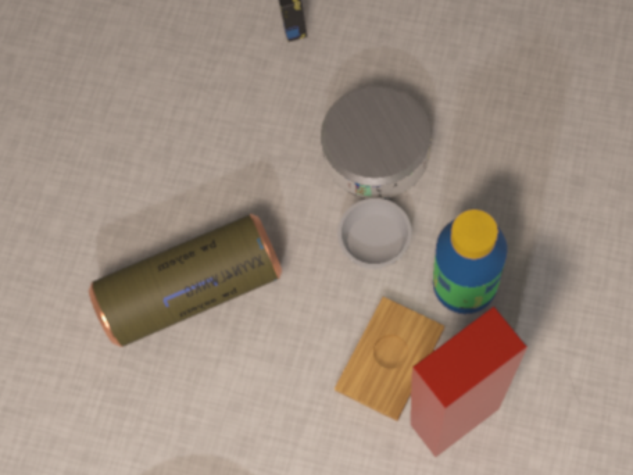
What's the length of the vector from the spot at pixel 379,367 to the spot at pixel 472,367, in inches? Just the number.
7.2

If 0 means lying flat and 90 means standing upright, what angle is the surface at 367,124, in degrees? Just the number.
0

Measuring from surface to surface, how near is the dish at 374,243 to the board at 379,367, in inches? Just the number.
0.8

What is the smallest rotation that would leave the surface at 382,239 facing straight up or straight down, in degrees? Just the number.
0

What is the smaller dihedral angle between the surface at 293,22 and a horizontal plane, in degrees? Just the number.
90

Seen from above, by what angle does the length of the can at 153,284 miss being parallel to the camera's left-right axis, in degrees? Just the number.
23

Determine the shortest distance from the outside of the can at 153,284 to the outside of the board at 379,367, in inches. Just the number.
2.9

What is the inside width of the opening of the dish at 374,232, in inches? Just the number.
2.0

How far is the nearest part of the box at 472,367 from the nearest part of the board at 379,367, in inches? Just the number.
0.4

